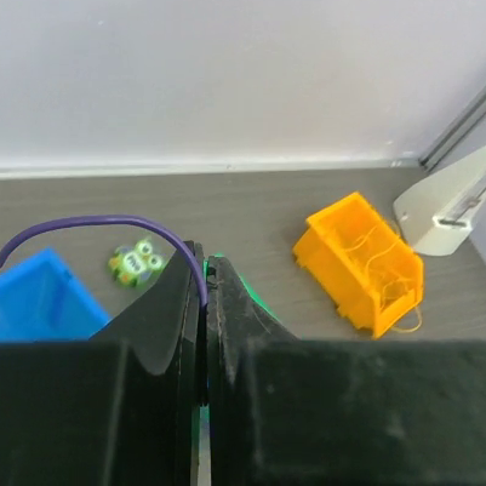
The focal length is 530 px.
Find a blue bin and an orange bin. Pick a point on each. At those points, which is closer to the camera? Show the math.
Blue bin: pixel (34, 304), depth ≈ 56.1 cm
Orange bin: pixel (376, 255), depth ≈ 77.8 cm
Depths: 56.1 < 77.8
Closer to the camera: blue bin
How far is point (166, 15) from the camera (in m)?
0.60
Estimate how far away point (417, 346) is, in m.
0.03
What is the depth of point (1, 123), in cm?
64.6
